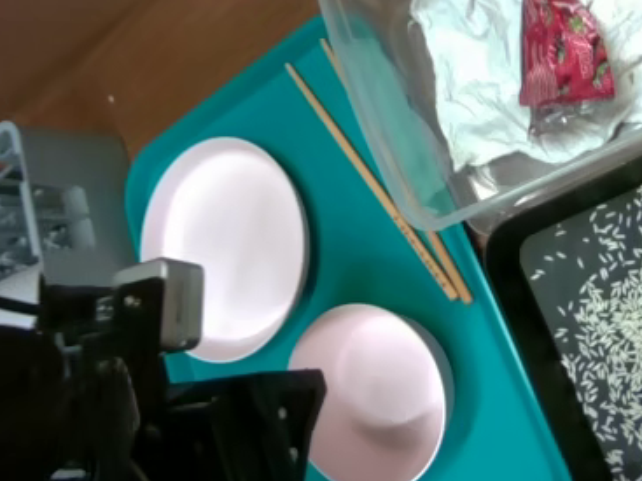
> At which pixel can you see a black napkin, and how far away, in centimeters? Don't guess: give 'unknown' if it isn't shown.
unknown
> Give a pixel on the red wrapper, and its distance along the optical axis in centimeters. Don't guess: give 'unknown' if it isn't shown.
(558,28), 33 centimeters
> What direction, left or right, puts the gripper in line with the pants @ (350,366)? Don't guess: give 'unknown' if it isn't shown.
unknown
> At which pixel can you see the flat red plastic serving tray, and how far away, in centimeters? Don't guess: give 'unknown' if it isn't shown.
unknown
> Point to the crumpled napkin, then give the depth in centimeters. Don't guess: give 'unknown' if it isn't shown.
(480,28), 38 centimeters
